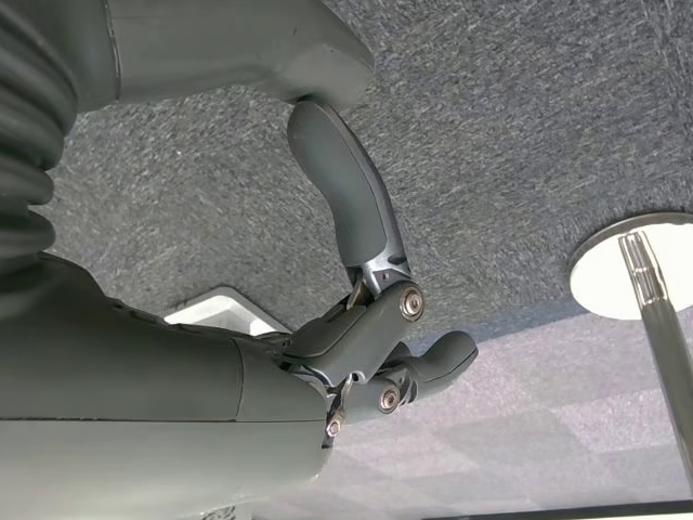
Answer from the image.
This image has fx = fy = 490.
Q: please estimate depth for the spot at (373,437)
(Unit: meters) Format: JSON
A: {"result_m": 2.18}
Q: please estimate depth for the spot at (574,225)
(Unit: meters) Format: JSON
A: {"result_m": 0.97}
Q: please estimate depth for the spot at (446,298)
(Unit: meters) Format: JSON
A: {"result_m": 1.24}
Q: please estimate depth for the spot at (495,311)
(Unit: meters) Format: JSON
A: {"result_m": 1.25}
Q: please estimate depth for the spot at (457,257)
(Unit: meters) Format: JSON
A: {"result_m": 1.11}
Q: please estimate depth for the spot at (556,411)
(Unit: meters) Format: JSON
A: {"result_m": 1.70}
Q: For this image, determine the depth of the spot at (493,247). (Unit: meters) Format: JSON
A: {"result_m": 1.06}
Q: how far between the spot at (493,247) and the spot at (495,311)
(Unit: meters) Format: JSON
A: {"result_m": 0.26}
